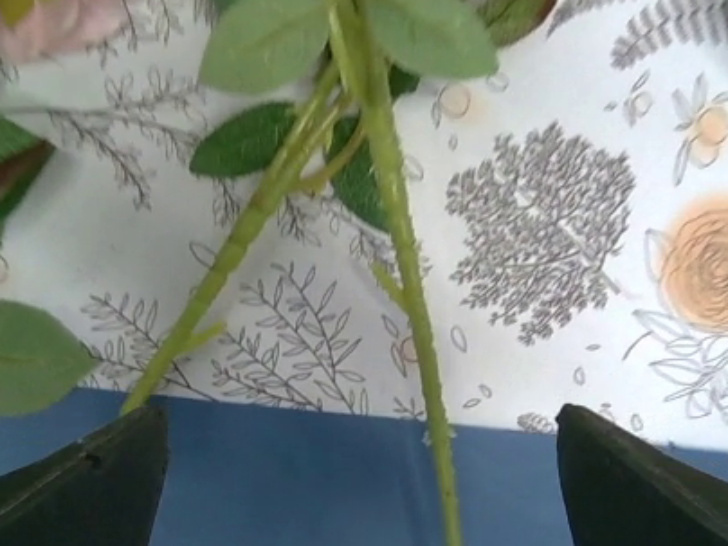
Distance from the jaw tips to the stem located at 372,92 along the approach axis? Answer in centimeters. 7.6
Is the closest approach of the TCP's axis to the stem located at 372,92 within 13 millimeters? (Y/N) N
